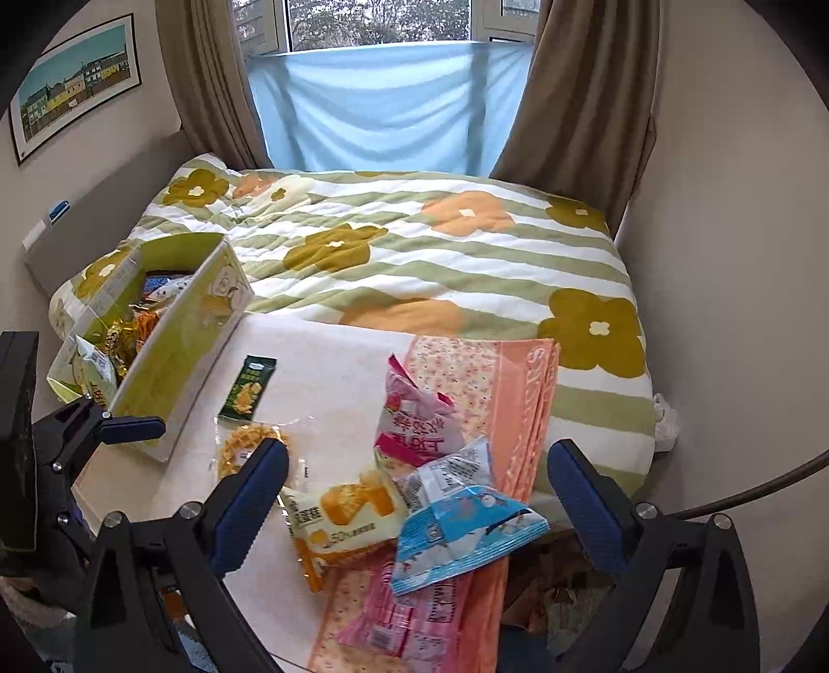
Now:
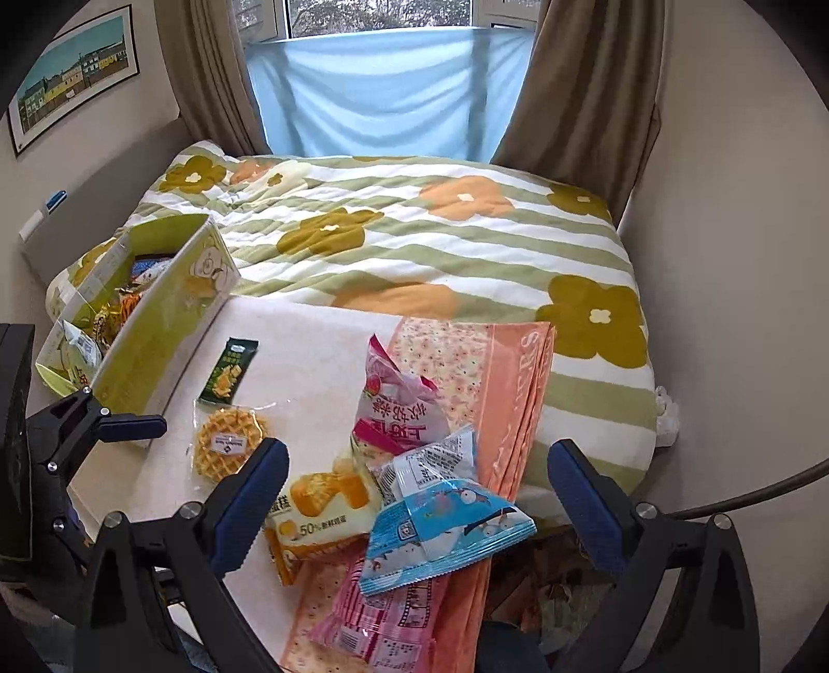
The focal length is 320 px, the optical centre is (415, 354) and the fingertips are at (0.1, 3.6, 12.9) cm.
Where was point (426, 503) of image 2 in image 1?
[452, 508]
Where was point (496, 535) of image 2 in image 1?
[514, 534]
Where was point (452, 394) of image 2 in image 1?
[464, 408]
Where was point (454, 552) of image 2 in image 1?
[477, 551]
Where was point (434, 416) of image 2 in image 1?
[451, 429]
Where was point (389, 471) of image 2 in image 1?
[414, 481]
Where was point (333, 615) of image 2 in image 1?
[364, 615]
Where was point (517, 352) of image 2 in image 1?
[524, 368]
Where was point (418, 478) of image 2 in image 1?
[443, 486]
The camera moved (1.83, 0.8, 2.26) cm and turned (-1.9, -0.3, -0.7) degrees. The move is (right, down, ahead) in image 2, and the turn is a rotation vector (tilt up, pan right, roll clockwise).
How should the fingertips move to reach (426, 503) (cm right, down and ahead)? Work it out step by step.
Match in image 1: (452, 508)
Lens distortion: too large to triangulate
Depth by eye ≈ 18.6 cm
Right of the camera ≈ 0.7 cm
Down from the camera ≈ 9.4 cm
Offset = (right, down, depth) - fingertips = (0.7, 9.4, 18.6) - (0.1, 3.6, 12.9) = (0.6, 5.8, 5.7) cm
If I closed now, would that point be between the fingertips? no
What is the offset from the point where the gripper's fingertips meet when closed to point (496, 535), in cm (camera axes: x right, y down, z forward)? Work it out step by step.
Match in image 1: (514, 534)
Lens distortion: too large to triangulate
Depth by eye ≈ 17.1 cm
Right of the camera ≈ 5.0 cm
Down from the camera ≈ 11.3 cm
Offset = (right, down, depth) - fingertips = (5.0, 11.3, 17.1) - (0.1, 3.6, 12.9) = (4.9, 7.7, 4.2) cm
If I closed now, would that point be between the fingertips? no
